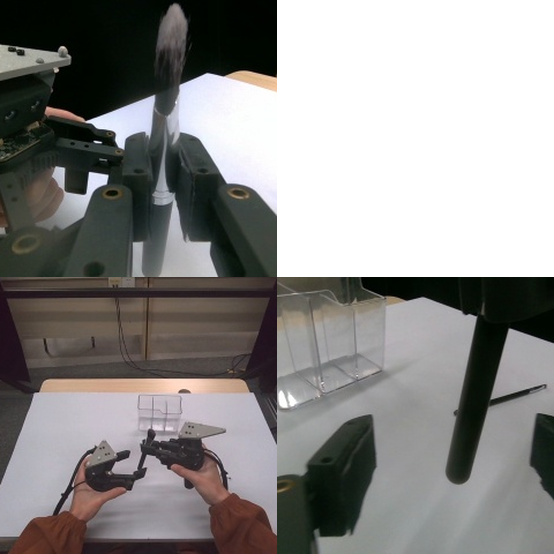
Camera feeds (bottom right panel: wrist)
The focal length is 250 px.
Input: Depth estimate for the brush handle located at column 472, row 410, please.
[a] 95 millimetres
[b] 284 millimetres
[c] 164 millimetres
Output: [a] 95 millimetres
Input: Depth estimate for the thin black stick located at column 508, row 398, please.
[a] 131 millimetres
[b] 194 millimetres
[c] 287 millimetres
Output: [c] 287 millimetres
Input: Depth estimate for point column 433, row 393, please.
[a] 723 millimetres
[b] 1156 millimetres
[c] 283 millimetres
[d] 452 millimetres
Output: [c] 283 millimetres
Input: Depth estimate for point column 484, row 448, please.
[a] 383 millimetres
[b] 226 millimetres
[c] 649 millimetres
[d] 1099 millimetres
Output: [b] 226 millimetres
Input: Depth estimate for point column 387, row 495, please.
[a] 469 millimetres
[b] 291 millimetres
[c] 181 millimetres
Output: [c] 181 millimetres
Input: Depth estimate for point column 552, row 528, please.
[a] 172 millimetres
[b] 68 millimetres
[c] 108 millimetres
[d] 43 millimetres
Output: [a] 172 millimetres
